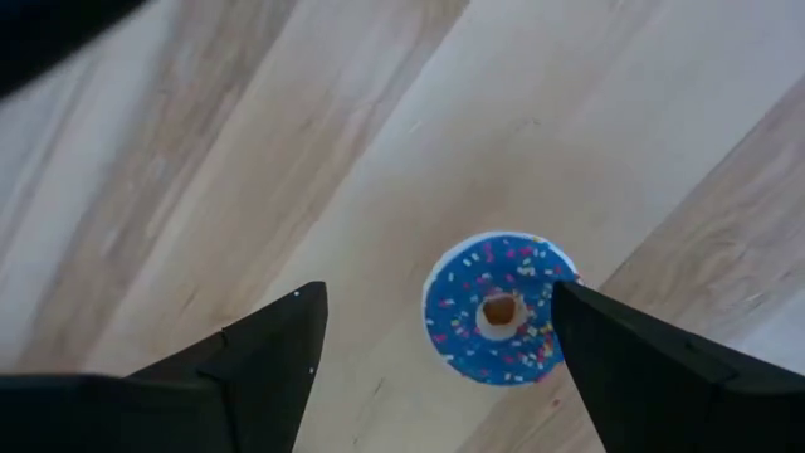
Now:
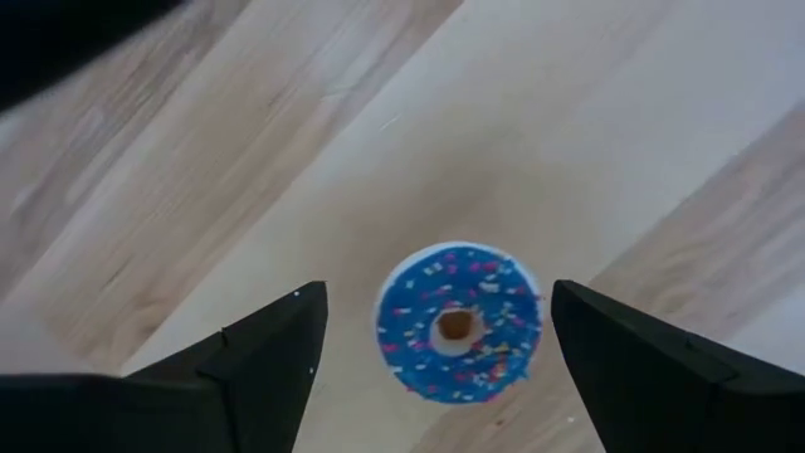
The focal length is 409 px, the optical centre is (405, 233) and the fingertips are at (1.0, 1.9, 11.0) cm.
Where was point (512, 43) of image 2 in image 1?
[519, 38]
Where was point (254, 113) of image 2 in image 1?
[293, 136]
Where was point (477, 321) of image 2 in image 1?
[519, 304]
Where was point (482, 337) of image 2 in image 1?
[526, 320]
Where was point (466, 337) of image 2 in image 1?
[510, 321]
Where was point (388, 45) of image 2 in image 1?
[403, 60]
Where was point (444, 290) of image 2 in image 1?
[483, 278]
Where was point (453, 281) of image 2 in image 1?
[491, 269]
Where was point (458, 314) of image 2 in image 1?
[502, 299]
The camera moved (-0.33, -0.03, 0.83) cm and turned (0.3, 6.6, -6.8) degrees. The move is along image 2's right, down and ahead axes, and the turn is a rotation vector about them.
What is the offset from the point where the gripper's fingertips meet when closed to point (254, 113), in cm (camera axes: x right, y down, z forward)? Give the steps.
Match in image 1: (293, 136)
Lens distortion: small
Corrected for the turn = (293, 136) rotated by (-0.3, -6.6, 6.8) degrees = (254, 119)
Disparity in y = 119 − 113 = 6 px, too small to triangulate
Estimated depth ≈ 11.9 cm
Right of the camera = (x − centre x) × depth ÷ focal length = (254 − 405) × 11.9 ÷ 409 = -4.4 cm
Down from the camera = (y − centre y) × depth ÷ focal length = (113 − 233) × 11.9 ÷ 409 = -3.5 cm
From the fingertips = (right, down, depth) − fingertips = (-4.4, -3.5, 11.9) − (1.0, 1.9, 11.0) = (-5.4, -5.4, 0.9) cm
Is that point where the fingertips would close? no
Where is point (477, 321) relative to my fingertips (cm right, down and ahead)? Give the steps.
Match in image 1: (519, 304)
Lens distortion: small
Corrected for the turn = (519, 304) rotated by (-0.3, -6.6, 6.8) degrees = (461, 314)
Disparity in x = 461 − 477 = -16 px
Pixels from centre = 461 − 405 = 56 px
Depth = (focal length × move right − pixels from centre × move ahead) ÷ disparity = (409 × (-0.33) − 56 × 0.83) ÷ (-16) = (-134.97 − 46.48) ÷ (-16) = -181.45 ÷ (-16) = 11.3 cm
Right of the camera = (x − centre x) × depth ÷ focal length = (477 − 405) × 11.3 ÷ 409 = 2.0 cm
Down from the camera = (y − centre y) × depth ÷ focal length = (321 − 233) × 11.3 ÷ 409 = 2.4 cm
From the fingertips = (right, down, depth) − fingertips = (2.0, 2.4, 11.3) − (1.0, 1.9, 11.0) = (1.0, 0.5, 0.3) cm
Is that point where the fingertips would close? yes
